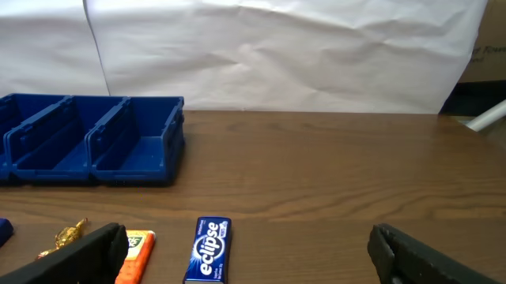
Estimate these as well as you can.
what's the in-plane offset to the gold candy from the tool tip's line
=> 20.2 centimeters left, 14.9 centimeters down.
Relative to the hand, does the blue tray near [136, 140] fall on the left or right?
=> Left.
I need the distance from the fingertips to the blue pack near [208, 267].
=> Roughly 17.4 centimeters.
Along the approach vector, what's the offset from the TCP to the gold candy?
=> Roughly 12.7 centimeters.
